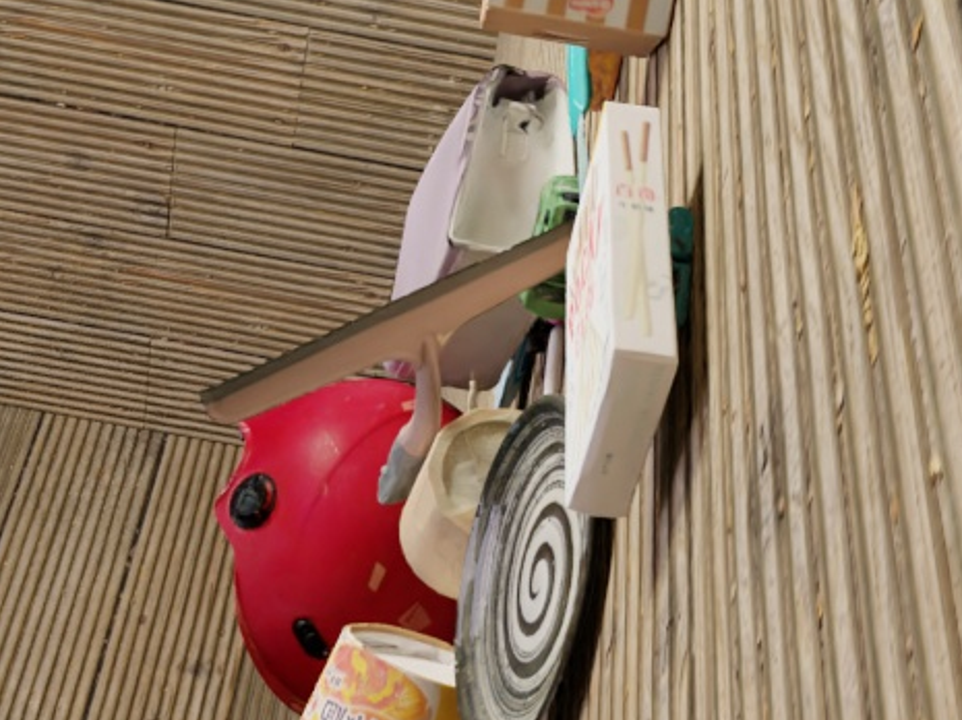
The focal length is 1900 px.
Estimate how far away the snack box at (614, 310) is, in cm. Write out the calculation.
Edges: (620, 103), (617, 519)
Physical size ≈ 16.4 cm
Size in the image = √((620 - 617)² + (519 - 103)²) = 416 px
Distance = focal length × physical size / size in the image = 1900 × 16.4 / 416 = 74.9 cm
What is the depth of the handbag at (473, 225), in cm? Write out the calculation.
Edges: (542, 72), (451, 386)
Physical size ≈ 21.4 cm
Size in the image = √((542 - 451)² + (386 - 72)²) = 327 px
Distance = focal length × physical size / size in the image = 1900 × 21.4 / 327 = 124.3 cm
